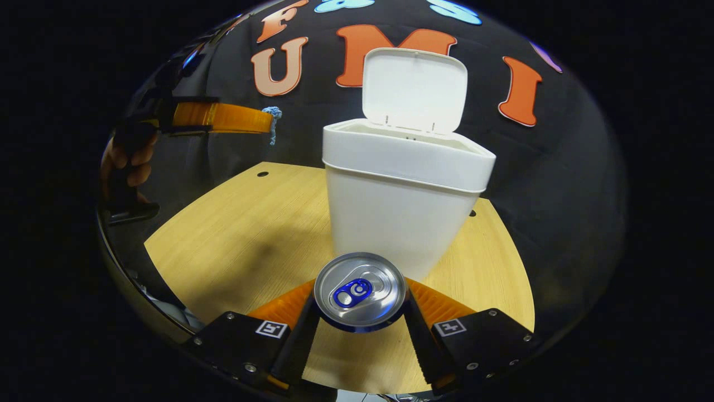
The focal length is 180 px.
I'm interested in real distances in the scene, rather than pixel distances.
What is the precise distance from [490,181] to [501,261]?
378 millimetres

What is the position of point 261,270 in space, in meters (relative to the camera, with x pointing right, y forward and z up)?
(-0.192, 0.296, -0.147)

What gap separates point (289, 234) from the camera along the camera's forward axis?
395 mm

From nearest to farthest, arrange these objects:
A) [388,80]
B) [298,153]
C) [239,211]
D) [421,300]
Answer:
[421,300], [388,80], [239,211], [298,153]

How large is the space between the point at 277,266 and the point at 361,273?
26.7cm

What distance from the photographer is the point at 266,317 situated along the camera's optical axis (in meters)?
0.076

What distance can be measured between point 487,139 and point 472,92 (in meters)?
0.188

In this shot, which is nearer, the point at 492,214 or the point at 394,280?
the point at 394,280

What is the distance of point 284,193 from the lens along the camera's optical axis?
0.549 m

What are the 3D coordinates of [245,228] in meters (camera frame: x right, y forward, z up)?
(-0.289, 0.389, -0.067)

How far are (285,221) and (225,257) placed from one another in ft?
0.627

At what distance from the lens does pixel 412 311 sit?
9.2 cm

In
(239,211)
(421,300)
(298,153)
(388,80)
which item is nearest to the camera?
(421,300)

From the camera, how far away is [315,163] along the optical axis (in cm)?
77.8

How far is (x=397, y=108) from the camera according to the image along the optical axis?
0.317 meters

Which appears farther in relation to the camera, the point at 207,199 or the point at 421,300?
the point at 207,199

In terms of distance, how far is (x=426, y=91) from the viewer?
0.899ft

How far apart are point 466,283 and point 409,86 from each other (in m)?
0.489

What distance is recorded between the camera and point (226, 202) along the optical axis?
0.483 metres

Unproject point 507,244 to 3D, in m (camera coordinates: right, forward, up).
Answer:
(0.467, 0.399, -0.137)

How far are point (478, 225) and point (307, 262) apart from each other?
1.695ft

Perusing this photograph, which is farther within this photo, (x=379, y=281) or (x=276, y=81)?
(x=276, y=81)

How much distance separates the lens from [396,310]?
99 mm
